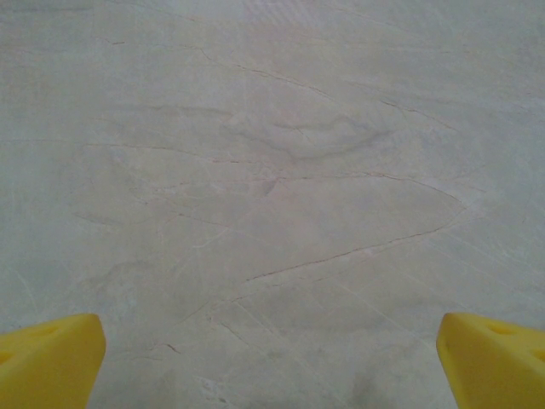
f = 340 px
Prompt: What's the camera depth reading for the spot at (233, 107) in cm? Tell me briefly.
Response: Depth: 21.1 centimetres.

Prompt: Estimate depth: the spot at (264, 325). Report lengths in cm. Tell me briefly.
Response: 13.6 centimetres.

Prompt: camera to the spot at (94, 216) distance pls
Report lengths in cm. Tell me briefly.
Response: Somewhere near 16.3 centimetres.

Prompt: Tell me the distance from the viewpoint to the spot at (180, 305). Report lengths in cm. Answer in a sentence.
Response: It's roughly 14.0 centimetres from the lens.

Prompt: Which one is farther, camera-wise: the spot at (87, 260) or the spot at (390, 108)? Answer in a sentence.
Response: The spot at (390, 108) is more distant.

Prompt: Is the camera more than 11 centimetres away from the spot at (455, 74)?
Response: Yes.

